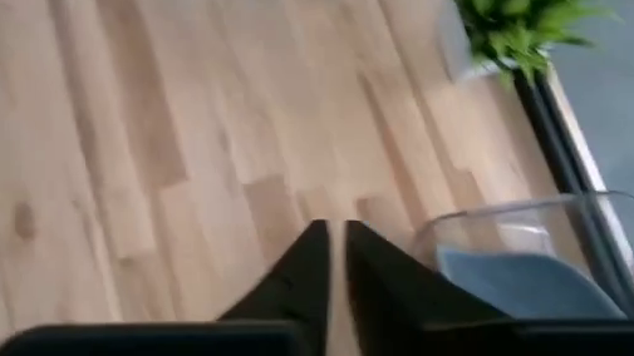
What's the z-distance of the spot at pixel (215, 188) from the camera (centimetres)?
36.7 cm
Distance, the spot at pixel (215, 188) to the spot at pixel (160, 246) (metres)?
0.070 m
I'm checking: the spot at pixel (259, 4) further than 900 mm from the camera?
Nope
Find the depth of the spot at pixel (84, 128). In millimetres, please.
369 mm
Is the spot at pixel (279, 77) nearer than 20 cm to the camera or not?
Nope
